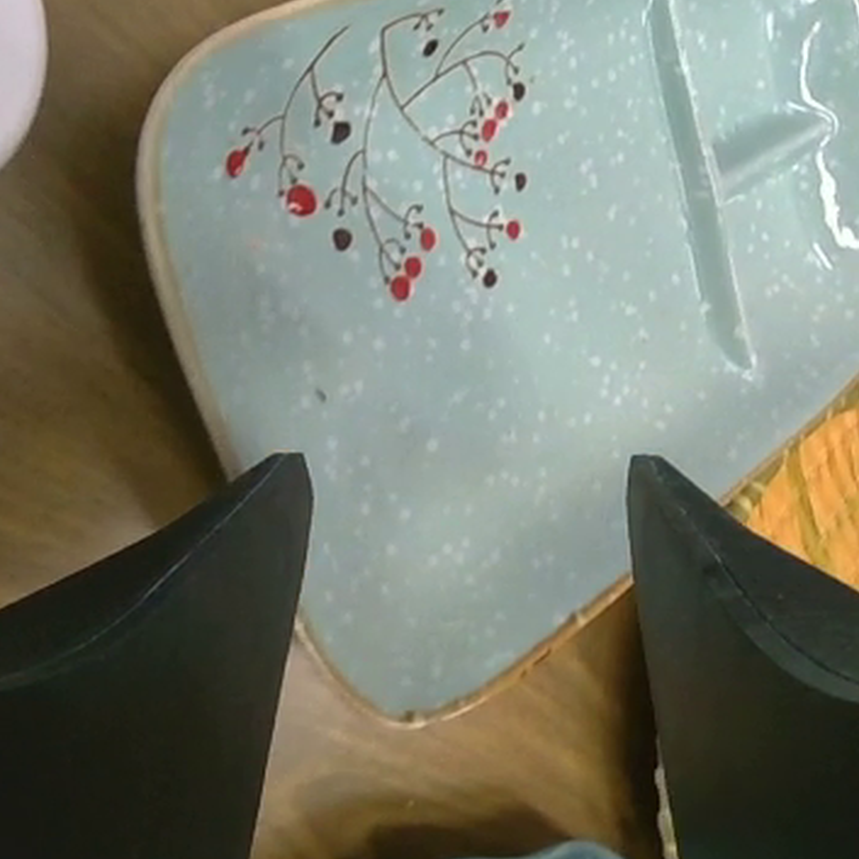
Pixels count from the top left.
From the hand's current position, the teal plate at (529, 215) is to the right.
